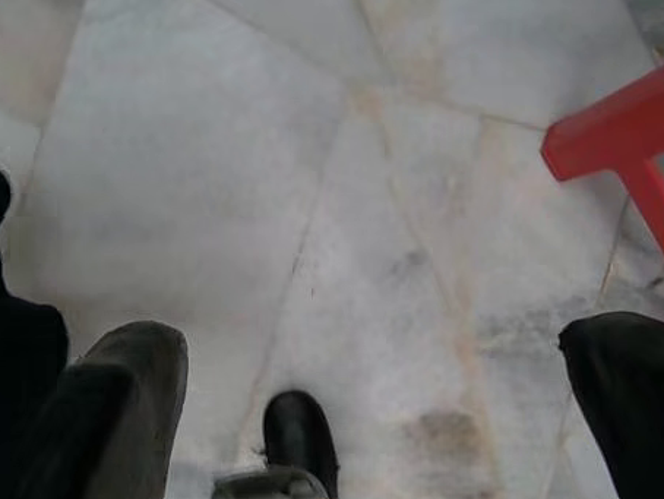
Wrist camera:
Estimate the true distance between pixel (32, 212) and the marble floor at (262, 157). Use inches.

approx 11 in

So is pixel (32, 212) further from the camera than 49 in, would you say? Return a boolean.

False

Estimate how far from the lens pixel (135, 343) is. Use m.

I'd estimate 0.08 m.

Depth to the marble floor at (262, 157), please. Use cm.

Maybe 65 cm.

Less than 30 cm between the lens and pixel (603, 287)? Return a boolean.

False

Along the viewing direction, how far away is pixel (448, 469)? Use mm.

Close to 639 mm.

